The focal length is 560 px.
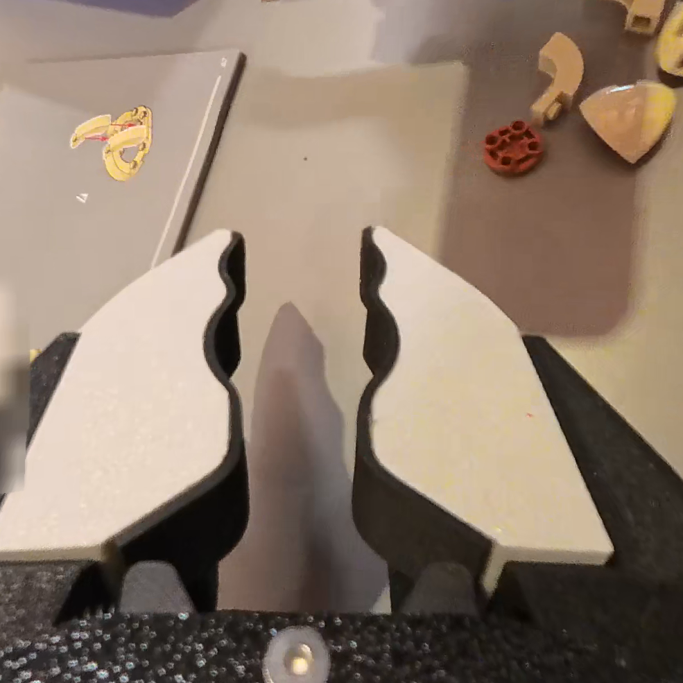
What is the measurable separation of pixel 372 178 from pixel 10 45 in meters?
0.214

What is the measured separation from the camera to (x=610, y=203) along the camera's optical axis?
0.148m

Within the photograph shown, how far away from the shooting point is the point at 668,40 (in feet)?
0.481

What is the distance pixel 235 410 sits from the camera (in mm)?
80

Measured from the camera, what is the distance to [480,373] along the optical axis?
0.088 meters

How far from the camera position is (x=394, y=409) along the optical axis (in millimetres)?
81

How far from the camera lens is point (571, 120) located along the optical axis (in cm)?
15.6

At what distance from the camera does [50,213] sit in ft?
0.683

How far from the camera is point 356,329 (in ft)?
0.527

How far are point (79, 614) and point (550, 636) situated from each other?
0.048 meters

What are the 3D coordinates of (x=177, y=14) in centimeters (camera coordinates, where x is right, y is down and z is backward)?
(-7.1, -14.1, -22.0)

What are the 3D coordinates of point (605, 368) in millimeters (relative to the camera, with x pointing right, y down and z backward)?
(62, 5, -139)

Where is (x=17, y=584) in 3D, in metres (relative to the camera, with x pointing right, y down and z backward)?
(-0.034, 0.025, -0.059)

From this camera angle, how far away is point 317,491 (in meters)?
0.153
